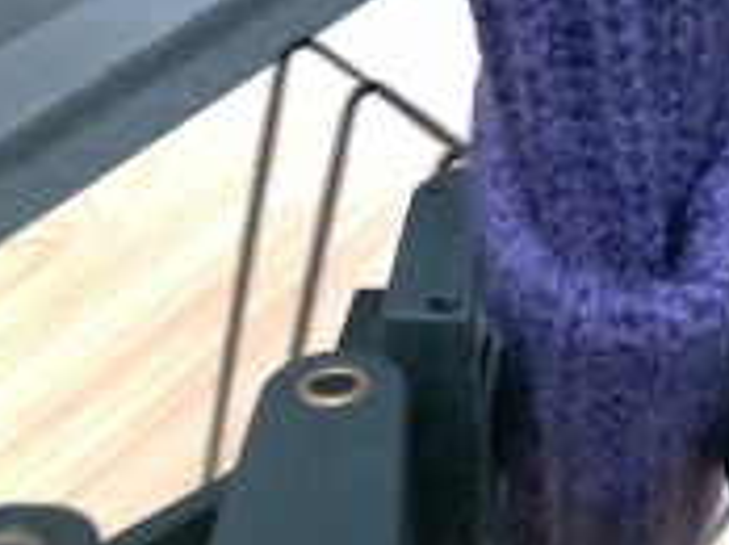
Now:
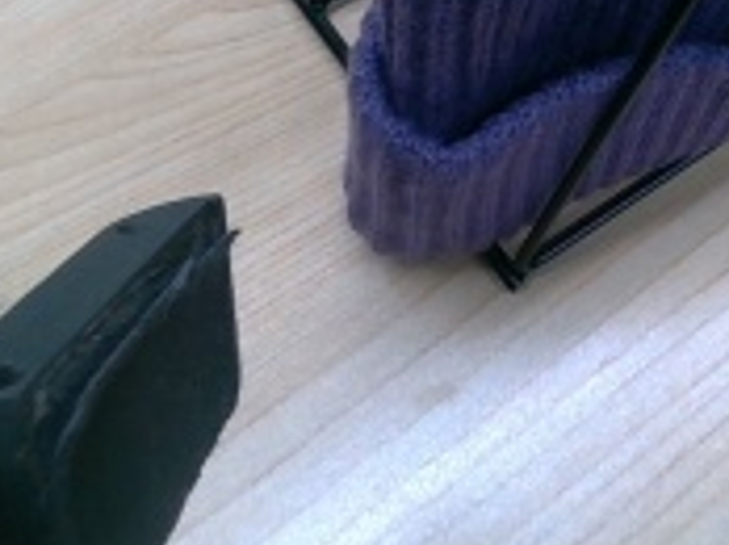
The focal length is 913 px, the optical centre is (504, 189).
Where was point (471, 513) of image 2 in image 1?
out of view
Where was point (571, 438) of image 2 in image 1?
out of view
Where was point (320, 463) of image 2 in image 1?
out of view
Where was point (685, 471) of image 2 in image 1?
out of view
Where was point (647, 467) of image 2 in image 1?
out of view
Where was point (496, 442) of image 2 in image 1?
out of view
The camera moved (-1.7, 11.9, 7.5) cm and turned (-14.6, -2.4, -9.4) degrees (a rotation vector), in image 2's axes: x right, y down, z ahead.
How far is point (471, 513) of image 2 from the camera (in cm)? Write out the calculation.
Same point in image 1: out of view, so can't triangulate
Depth by eye ≈ 19.1 cm
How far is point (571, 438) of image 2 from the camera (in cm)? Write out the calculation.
Same point in image 1: out of view, so can't triangulate
Depth by eye ≈ 19.7 cm
